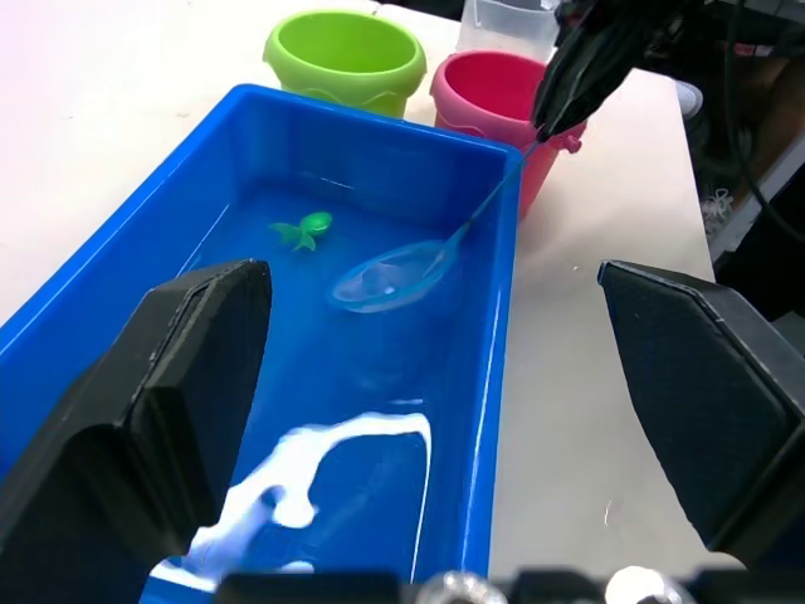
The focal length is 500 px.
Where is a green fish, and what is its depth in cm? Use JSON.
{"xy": [315, 225], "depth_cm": 32.5}
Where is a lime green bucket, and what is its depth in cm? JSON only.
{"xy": [345, 57], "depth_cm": 39.1}
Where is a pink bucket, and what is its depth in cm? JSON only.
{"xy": [482, 88], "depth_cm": 37.4}
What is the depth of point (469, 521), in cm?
16.9
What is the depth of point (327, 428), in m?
0.241
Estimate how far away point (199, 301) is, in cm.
7.0
